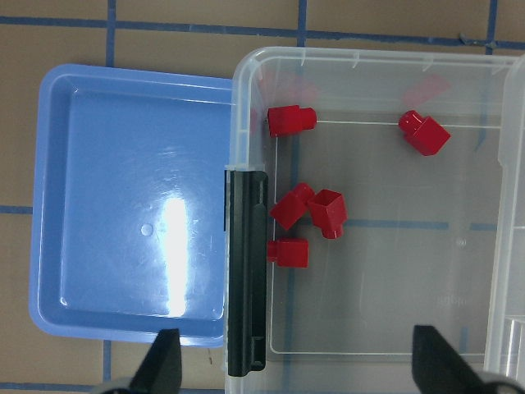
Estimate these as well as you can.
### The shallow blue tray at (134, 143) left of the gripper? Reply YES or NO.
YES.

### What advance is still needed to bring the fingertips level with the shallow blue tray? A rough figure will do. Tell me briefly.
It's 336 mm.

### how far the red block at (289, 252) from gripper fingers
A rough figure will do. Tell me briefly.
Around 298 mm, I'd say.

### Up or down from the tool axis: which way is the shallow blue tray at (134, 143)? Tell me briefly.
Move up.

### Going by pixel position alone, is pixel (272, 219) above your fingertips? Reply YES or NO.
YES.

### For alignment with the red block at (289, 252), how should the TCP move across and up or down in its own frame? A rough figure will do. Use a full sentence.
Move the gripper 15 mm to the right and 41 mm down.

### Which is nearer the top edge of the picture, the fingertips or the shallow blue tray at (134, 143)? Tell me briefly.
The shallow blue tray at (134, 143) is nearer the top of the picture than the fingertips.

